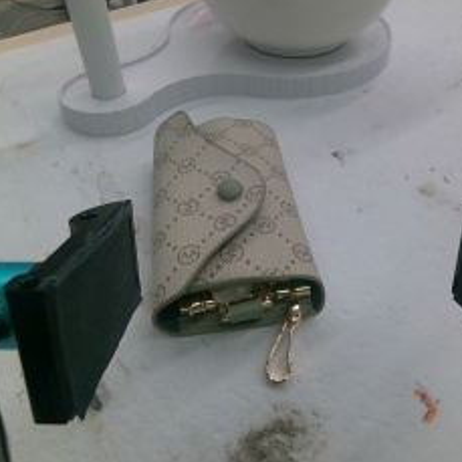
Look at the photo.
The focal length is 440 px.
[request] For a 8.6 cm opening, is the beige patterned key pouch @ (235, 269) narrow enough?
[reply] Yes.
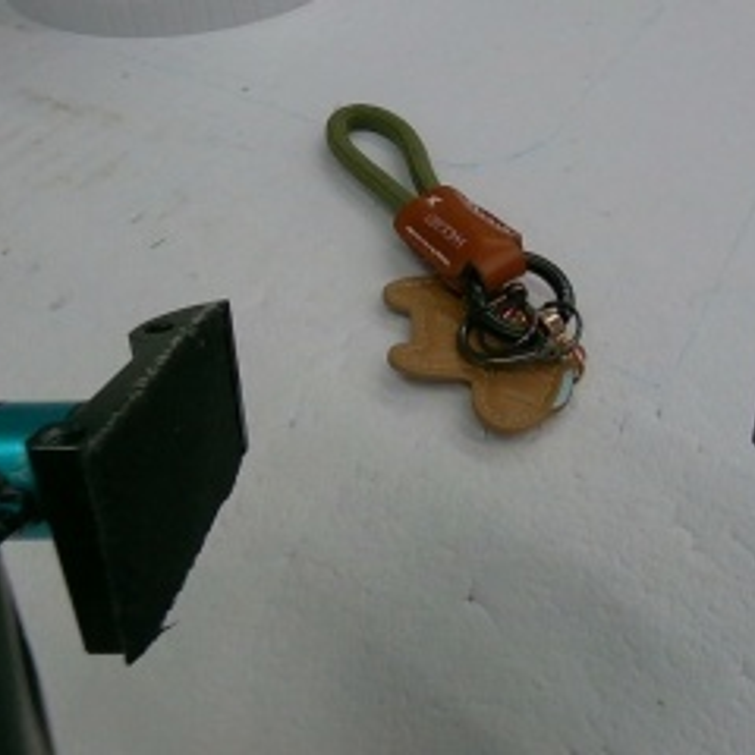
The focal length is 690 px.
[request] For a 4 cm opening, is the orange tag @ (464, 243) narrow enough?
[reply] Yes.
